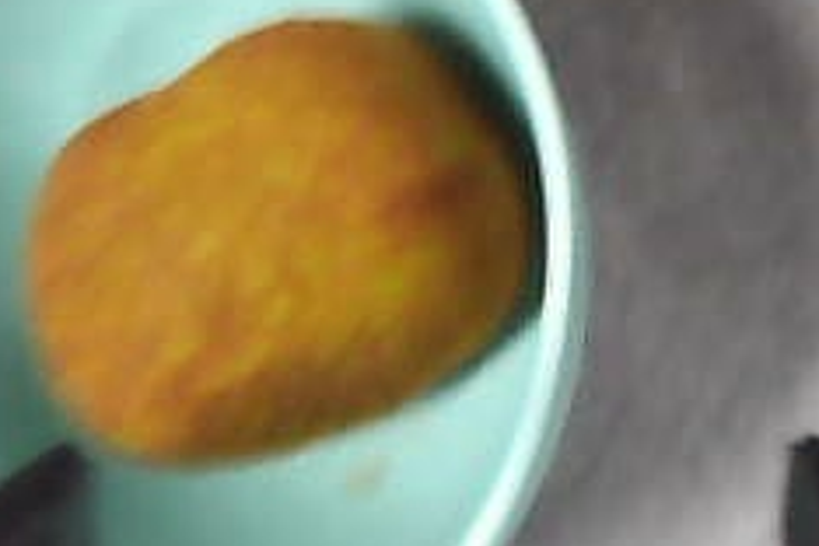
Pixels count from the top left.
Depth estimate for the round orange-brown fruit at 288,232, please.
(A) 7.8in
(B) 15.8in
(A) 7.8in

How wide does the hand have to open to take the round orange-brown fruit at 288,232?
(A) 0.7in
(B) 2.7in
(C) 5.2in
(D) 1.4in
(B) 2.7in

